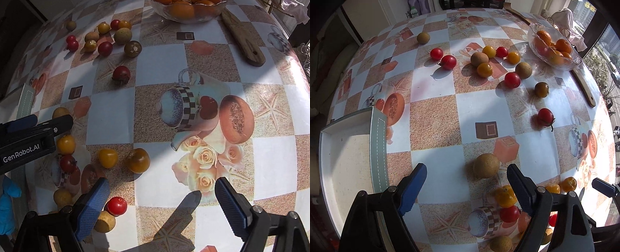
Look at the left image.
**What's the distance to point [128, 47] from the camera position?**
16.6cm

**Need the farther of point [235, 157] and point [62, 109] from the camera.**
Point [62, 109]

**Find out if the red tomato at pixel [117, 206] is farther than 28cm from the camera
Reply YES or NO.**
NO

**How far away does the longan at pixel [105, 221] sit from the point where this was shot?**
12.0cm

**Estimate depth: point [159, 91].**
16.1cm

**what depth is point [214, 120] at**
14.0cm

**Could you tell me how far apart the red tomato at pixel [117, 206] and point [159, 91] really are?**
13.1cm

